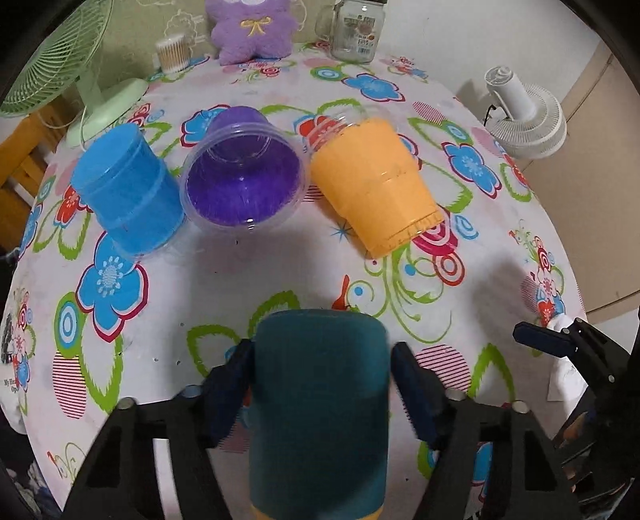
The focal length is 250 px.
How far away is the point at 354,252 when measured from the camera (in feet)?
0.547

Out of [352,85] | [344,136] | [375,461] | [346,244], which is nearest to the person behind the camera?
[375,461]

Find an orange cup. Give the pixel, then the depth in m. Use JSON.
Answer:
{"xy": [376, 184], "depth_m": 0.122}

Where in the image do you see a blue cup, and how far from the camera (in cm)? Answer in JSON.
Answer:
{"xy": [128, 187], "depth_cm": 9.8}

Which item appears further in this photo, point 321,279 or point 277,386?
point 321,279

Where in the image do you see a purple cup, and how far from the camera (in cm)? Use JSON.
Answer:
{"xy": [244, 176], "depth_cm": 16.7}

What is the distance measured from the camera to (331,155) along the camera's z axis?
0.124 metres

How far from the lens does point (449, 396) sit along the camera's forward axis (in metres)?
0.073

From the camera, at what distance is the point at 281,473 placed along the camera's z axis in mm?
78

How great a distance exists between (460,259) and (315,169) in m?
0.131

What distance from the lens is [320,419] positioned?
0.086m

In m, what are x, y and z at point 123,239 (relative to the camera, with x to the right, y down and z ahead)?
(-0.132, -0.027, 0.122)

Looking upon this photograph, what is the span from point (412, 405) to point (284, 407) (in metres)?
0.051

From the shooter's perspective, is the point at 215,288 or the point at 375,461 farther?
the point at 215,288

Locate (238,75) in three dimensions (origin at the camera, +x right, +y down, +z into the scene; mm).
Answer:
(-120, -291, 244)

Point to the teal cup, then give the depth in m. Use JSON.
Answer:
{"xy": [320, 407], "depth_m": 0.088}

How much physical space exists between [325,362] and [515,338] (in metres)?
0.164

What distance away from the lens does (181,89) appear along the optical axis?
22.8 cm

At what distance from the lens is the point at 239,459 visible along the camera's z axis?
114 millimetres

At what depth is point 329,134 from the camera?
0.394 feet

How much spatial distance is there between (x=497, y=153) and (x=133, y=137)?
400mm
